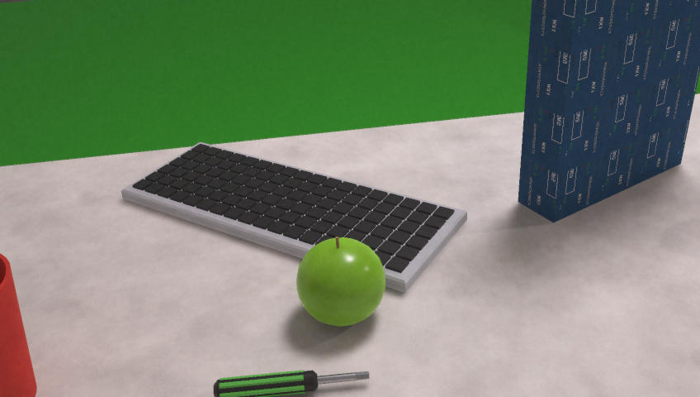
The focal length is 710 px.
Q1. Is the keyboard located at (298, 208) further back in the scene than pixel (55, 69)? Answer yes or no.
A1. No

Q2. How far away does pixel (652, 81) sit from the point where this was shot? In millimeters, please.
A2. 691

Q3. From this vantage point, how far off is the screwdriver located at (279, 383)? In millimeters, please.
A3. 523

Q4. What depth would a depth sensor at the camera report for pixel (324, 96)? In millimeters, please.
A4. 3158

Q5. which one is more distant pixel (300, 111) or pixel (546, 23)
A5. pixel (300, 111)

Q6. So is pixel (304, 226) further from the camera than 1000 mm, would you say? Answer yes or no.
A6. No

